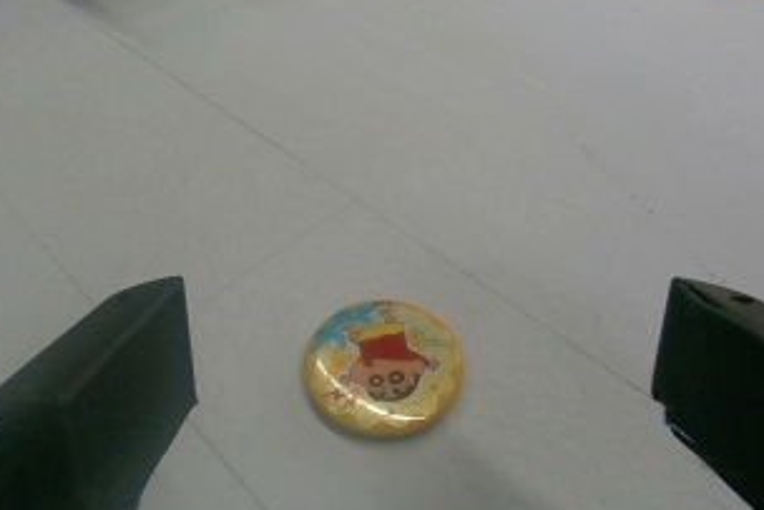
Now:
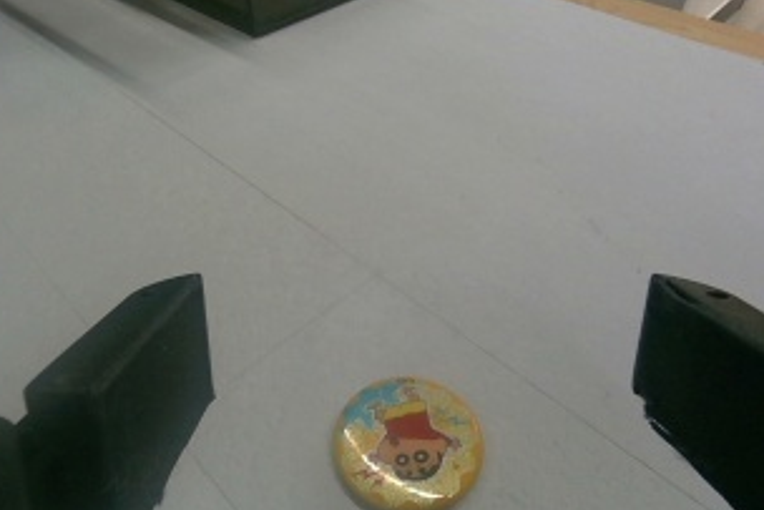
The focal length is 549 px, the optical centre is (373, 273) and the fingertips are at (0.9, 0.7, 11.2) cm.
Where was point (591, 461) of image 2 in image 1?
[578, 383]
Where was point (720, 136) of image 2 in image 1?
[724, 64]
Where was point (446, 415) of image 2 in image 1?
[424, 337]
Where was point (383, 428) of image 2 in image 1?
[357, 349]
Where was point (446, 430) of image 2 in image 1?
[423, 352]
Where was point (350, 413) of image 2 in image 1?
[323, 335]
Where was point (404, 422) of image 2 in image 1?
[379, 344]
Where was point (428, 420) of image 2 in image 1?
[405, 342]
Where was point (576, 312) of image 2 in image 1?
[567, 237]
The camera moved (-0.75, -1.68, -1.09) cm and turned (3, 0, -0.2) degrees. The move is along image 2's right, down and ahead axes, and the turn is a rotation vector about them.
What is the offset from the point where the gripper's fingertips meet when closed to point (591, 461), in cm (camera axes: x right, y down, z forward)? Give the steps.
In image 1: (578, 383)
Lens distortion: small
Without the rotation = (578, 383) rotated by (-3, 0, 0.2) degrees = (580, 414)
Parallax in y = 414 − 461 = -47 px
Pixels from centre = 414 − 273 = 141 px
Depth = (focal length × move down − pixels from centre × move ahead) ÷ parallax = (549 × (-1.68) − 141 × (-1.09)) ÷ (-47) = (-922.32 − (-153.69)) ÷ (-47) = -768.63 ÷ (-47) = 16.4 cm
Right of the camera = (x − centre x) × depth ÷ focal length = (591 − 373) × 16.4 ÷ 549 = 6.5 cm
Down from the camera = (y − centre y) × depth ÷ focal length = (461 − 273) × 16.4 ÷ 549 = 5.6 cm
From the fingertips = (right, down, depth) − fingertips = (6.5, 5.6, 16.4) − (0.9, 0.7, 11.2) = (5.6, 4.9, 5.2) cm
Between the fingers? no
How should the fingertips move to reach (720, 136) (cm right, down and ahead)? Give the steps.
In image 1: (724, 64)
Lens distortion: small
Without the rotation = (724, 64) rotated by (-3, 0, 0.2) degrees = (718, 97)
Parallax in y = 97 − 136 = -39 px
Pixels from centre = 97 − 273 = -176 px
Depth = (focal length × move down − pixels from centre × move ahead) ÷ parallax = (549 × (-1.68) − (-176) × (-1.09)) ÷ (-39) = (-922.32 − 191.84) ÷ (-39) = -1114.16 ÷ (-39) = 28.6 cm
Right of the camera ≈ 18.3 cm
Down from the camera ≈ -7.2 cm
From the fingertips = (right, down, depth) − fingertips = (18.3, -7.2, 28.6) − (0.9, 0.7, 11.2) = (17.4, -7.9, 17.4) cm
Between the fingers? no
